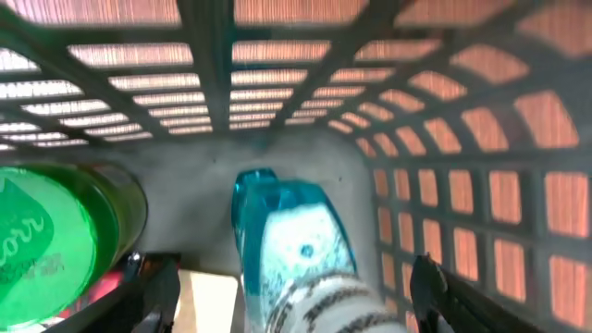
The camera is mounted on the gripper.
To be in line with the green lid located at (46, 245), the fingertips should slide 9.9 centimeters to the left.
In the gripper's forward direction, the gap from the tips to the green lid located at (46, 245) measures 2.2 centimeters.
